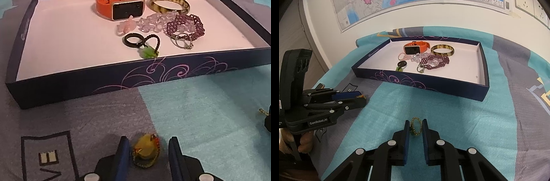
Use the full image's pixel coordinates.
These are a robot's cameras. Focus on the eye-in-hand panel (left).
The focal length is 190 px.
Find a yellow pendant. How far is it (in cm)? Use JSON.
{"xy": [145, 150], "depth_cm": 11.8}
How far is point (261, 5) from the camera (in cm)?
37.5
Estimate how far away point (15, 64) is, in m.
0.130
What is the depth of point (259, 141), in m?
0.142
